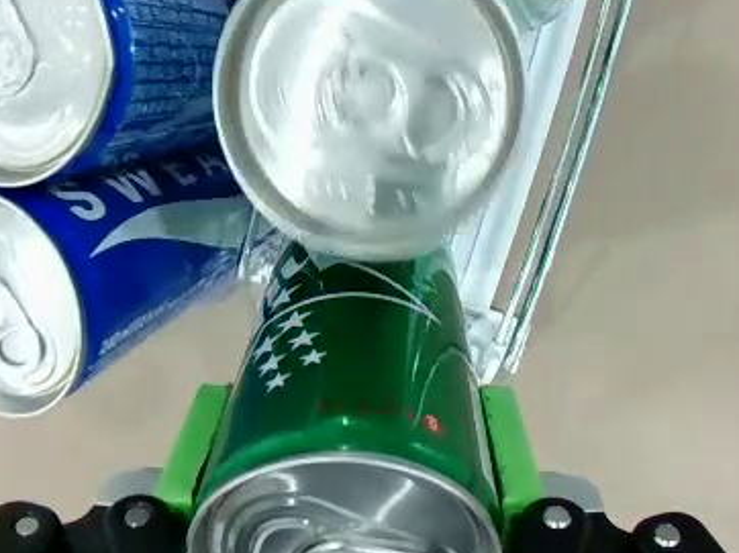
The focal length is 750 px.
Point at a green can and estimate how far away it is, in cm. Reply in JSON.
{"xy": [346, 543], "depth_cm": 10.4}
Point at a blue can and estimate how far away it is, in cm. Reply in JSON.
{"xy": [68, 49], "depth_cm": 13.2}
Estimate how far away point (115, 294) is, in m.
0.154
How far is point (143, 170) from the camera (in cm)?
18.5
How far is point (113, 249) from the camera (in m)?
0.156
